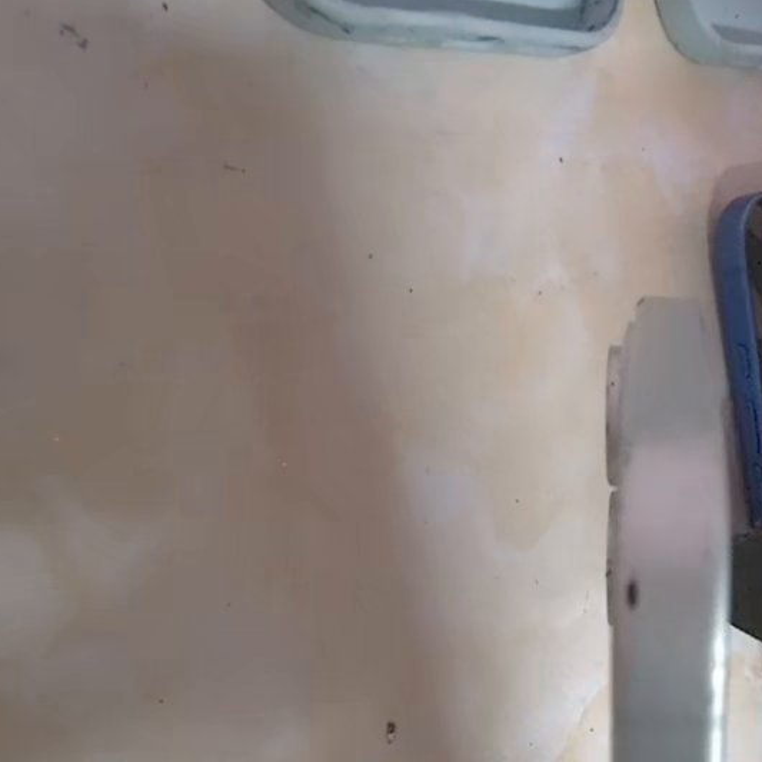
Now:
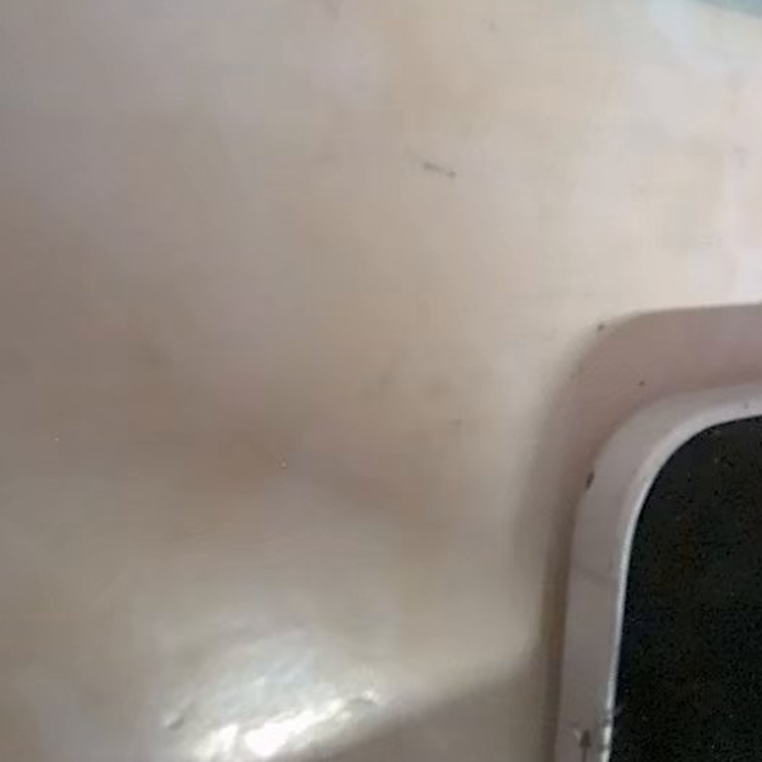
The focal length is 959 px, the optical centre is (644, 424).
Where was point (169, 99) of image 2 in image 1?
[65, 148]
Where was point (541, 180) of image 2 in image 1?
[304, 168]
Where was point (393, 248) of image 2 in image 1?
[216, 218]
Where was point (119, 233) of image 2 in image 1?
[52, 224]
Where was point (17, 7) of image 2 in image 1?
out of view
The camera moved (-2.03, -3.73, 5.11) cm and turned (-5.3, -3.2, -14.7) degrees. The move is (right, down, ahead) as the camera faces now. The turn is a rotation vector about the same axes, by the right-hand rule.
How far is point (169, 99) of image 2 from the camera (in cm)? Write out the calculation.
Same point in image 1: (65, 148)
Lens distortion: small, but non-square pixels can throw off triangulation
Depth: about 6.3 cm
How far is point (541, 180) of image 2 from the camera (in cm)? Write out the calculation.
Same point in image 1: (304, 168)
Lens distortion: small, but non-square pixels can throw off triangulation
Depth: about 8.5 cm
